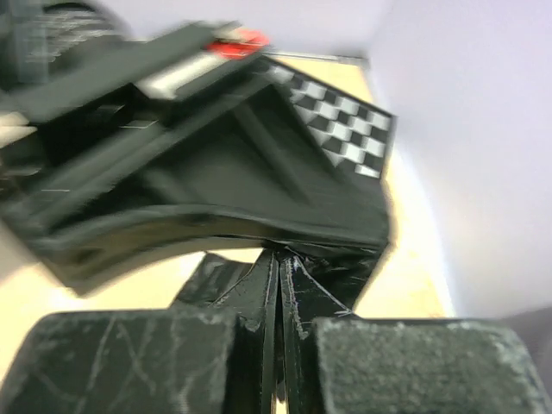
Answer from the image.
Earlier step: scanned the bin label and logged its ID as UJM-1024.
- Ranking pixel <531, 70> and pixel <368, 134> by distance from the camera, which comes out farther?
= pixel <368, 134>
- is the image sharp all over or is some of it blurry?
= A good part of it is blurry, especially the dark object at the upper left.
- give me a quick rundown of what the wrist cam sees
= Two dark, scuffed gripper fingers come in from the bottom edge, with a large black object just beyond them. A black and white checkered pattern and a small red patch show near the top, over a pale yellowish surface. The right side is a plain light grey-white area.
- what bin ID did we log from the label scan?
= The logged bin ID was UJM-1024.
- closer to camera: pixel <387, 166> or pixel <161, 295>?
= pixel <161, 295>
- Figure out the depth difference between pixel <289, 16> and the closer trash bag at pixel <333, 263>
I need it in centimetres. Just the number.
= 55
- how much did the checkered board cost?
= Can't tell that from a photo.
